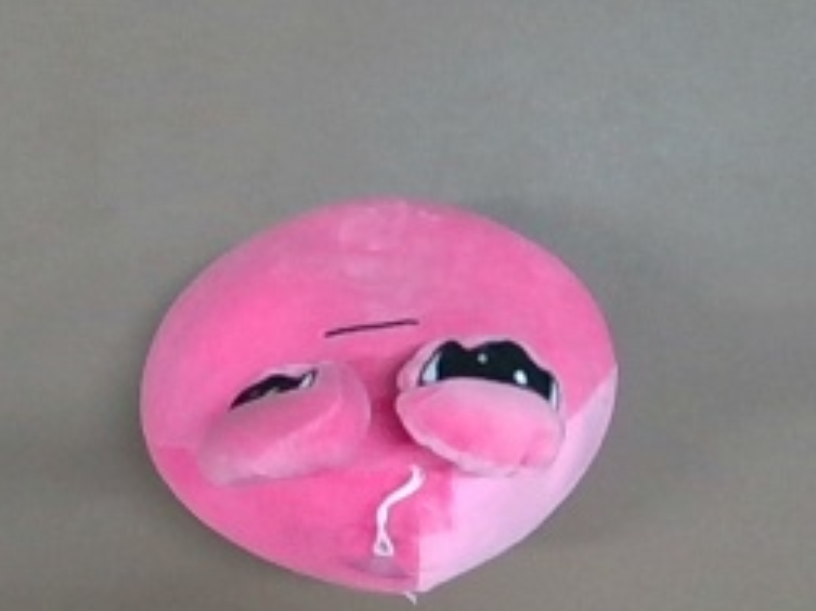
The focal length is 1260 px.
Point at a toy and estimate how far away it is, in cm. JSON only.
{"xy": [378, 394], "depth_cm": 44.1}
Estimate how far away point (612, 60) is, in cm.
56.0
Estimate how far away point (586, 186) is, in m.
0.568
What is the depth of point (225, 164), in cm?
57.1
